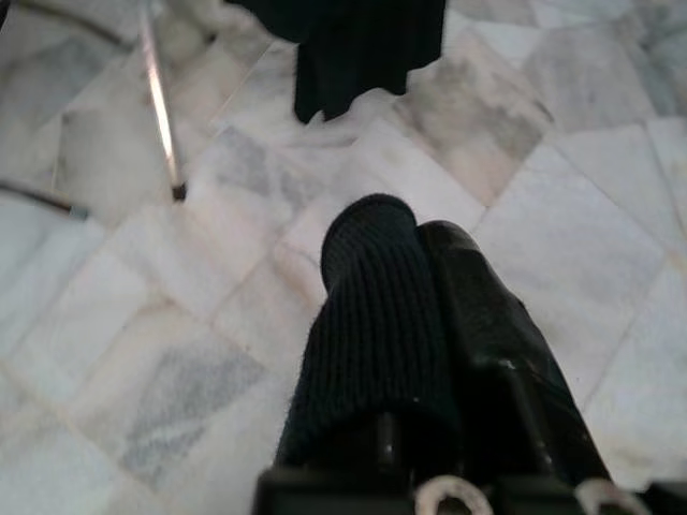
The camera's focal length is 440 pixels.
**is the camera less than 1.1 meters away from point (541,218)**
Yes.

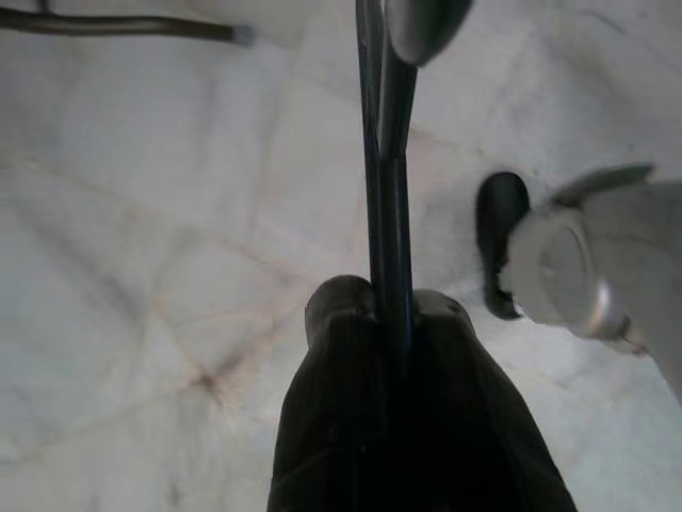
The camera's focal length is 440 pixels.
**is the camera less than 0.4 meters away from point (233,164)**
No.

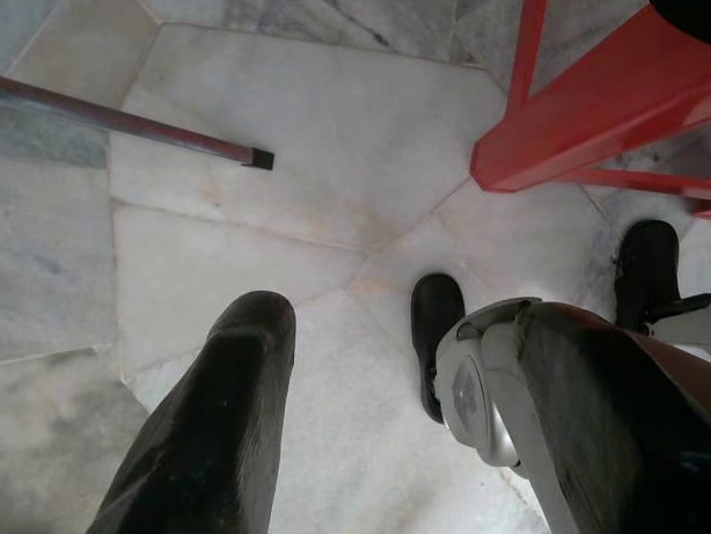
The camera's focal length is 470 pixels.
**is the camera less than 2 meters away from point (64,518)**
Yes.

